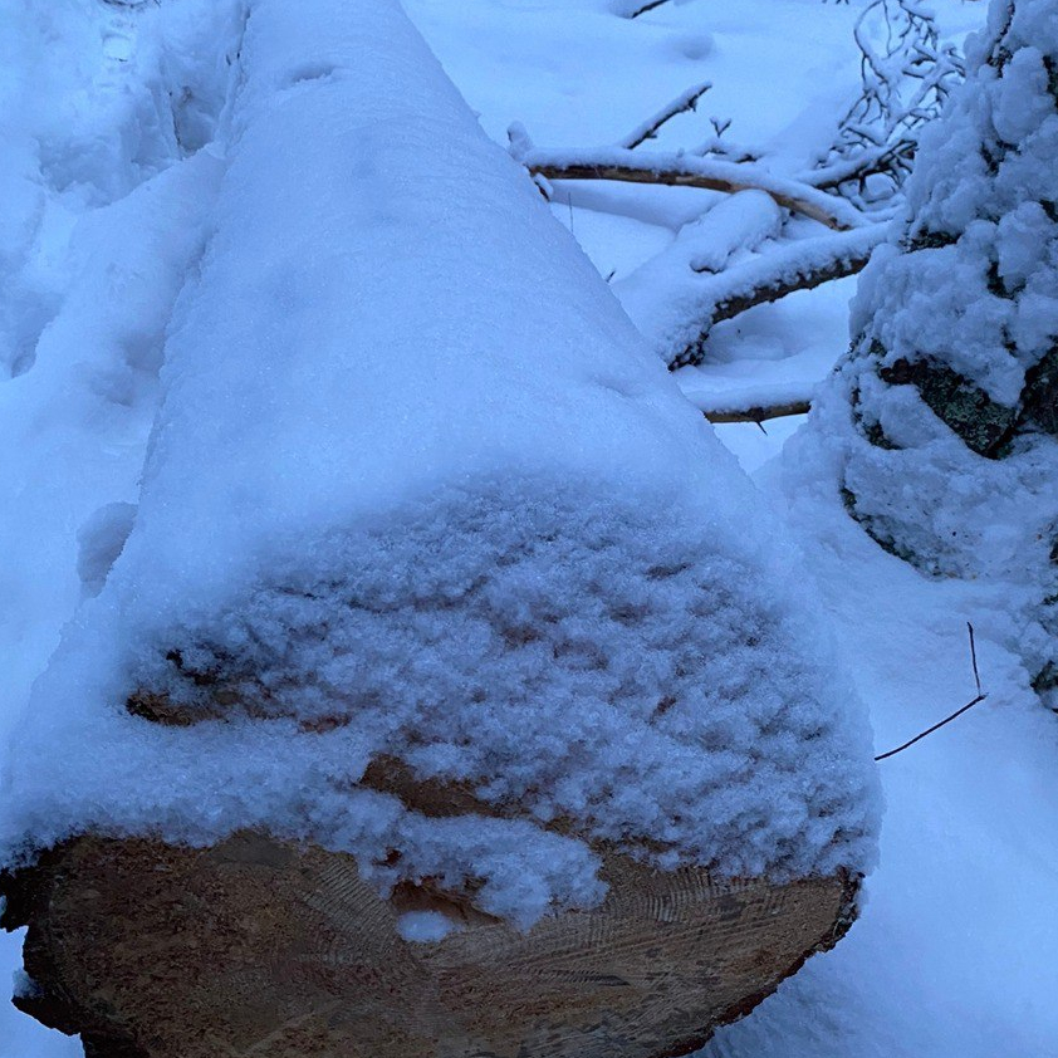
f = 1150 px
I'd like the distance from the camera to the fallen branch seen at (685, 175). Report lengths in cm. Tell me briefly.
Somewhere near 202 cm.

